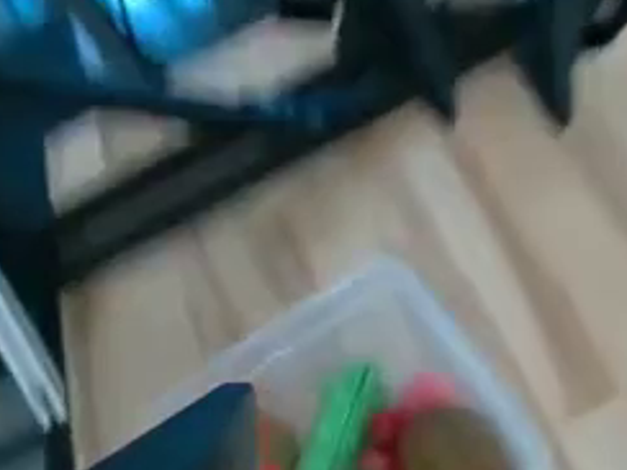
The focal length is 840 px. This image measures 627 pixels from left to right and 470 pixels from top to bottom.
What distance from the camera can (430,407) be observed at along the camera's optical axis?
0.424 m

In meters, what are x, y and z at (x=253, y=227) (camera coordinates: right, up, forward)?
(-0.040, 0.005, 0.596)

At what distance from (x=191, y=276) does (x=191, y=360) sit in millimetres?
71

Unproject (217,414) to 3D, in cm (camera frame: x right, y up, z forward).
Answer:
(-1.1, -2.0, 9.4)

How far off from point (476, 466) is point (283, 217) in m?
0.258

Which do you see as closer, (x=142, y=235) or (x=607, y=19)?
(x=607, y=19)

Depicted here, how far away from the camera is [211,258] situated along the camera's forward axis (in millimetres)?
595

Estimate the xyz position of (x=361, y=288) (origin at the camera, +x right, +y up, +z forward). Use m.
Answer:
(0.029, -0.032, 0.486)

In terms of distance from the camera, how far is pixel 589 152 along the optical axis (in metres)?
0.513

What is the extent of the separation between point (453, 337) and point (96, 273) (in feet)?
1.031

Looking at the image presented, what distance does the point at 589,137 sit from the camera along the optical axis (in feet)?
1.707

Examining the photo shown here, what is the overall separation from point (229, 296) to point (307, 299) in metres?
0.059

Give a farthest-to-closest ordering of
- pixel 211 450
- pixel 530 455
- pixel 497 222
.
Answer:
1. pixel 497 222
2. pixel 530 455
3. pixel 211 450

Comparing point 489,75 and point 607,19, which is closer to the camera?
point 607,19

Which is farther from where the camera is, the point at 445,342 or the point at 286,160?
the point at 286,160

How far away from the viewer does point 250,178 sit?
2.014 feet

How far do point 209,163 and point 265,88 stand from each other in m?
0.076

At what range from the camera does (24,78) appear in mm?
540

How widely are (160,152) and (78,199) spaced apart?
68mm

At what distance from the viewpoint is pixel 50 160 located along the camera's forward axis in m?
0.684

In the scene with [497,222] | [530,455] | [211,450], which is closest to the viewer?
[211,450]

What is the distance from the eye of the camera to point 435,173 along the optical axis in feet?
1.829

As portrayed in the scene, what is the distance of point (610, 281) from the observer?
1.480 ft
